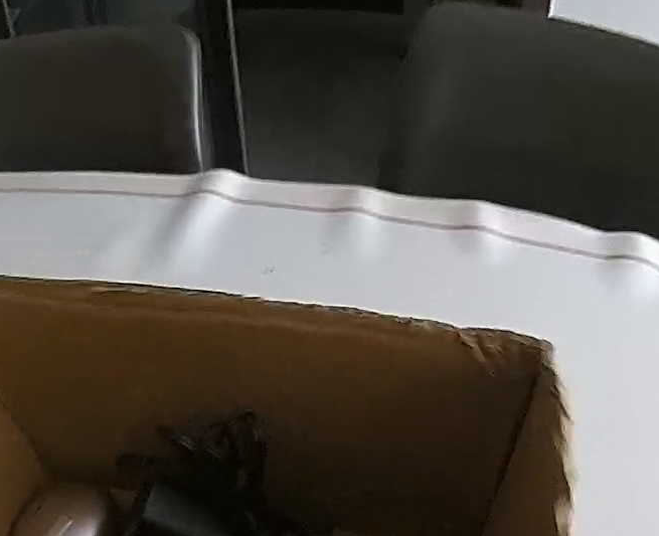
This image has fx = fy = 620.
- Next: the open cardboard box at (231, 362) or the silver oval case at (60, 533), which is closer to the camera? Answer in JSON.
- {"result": "open cardboard box"}
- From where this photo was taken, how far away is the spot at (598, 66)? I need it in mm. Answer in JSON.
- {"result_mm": 594}
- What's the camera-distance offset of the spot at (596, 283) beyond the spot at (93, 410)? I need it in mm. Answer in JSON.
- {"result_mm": 190}
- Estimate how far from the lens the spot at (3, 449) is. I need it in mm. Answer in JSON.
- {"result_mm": 259}
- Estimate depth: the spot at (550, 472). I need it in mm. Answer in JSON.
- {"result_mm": 154}
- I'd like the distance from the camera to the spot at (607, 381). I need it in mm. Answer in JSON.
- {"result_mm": 364}
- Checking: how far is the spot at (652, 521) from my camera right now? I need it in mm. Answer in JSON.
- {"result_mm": 286}
